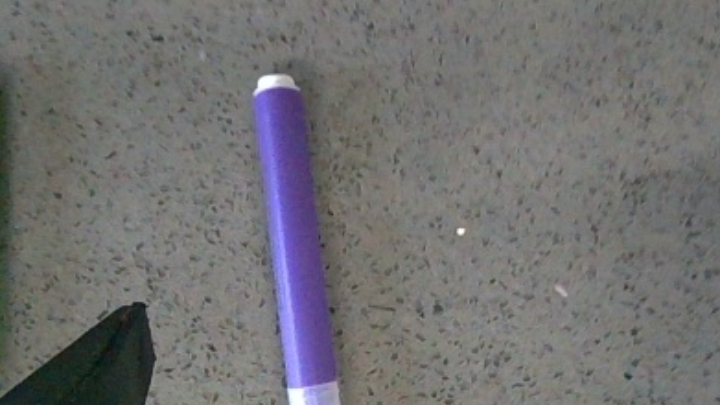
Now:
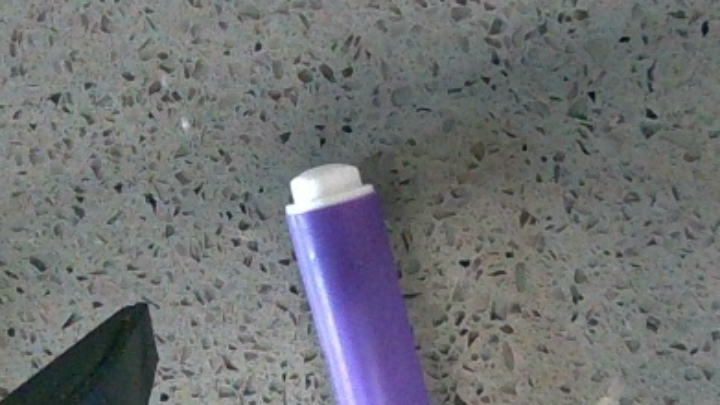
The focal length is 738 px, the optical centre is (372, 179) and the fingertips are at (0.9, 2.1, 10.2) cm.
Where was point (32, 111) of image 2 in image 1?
[114, 37]
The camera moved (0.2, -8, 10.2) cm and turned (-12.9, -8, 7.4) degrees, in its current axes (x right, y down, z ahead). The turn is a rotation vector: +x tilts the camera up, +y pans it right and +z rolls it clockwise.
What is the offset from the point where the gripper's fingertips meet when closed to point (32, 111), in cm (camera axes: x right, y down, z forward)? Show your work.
In image 1: (114, 37)
Lens distortion: small
Corrected for the turn = (114, 37) rotated by (12.9, 8, -7.4) degrees = (185, -106)
Disparity in y = -106 - 111 = -217 px
Pixels from centre = -106 - 179 = -285 px
Depth = (focal length × move down - pixels from centre × move ahead) / disparity = (738 × (-8) - (-285) × 10.2) / (-217) = (-5904 - (-2907)) / (-217) = -2997 / (-217) = 13.8 cm
Right of the camera = (x - centre x) × depth / focal length = (32 - 372) × 13.8 / 738 = -6.4 cm
Down from the camera = (y - centre y) × depth / focal length = (111 - 179) × 13.8 / 738 = -1.3 cm
Offset = (right, down, depth) - fingertips = (-6.4, -1.3, 13.8) - (0.9, 2.1, 10.2) = (-7.3, -3.4, 3.6) cm
If I closed now, would that point be between the fingertips? no
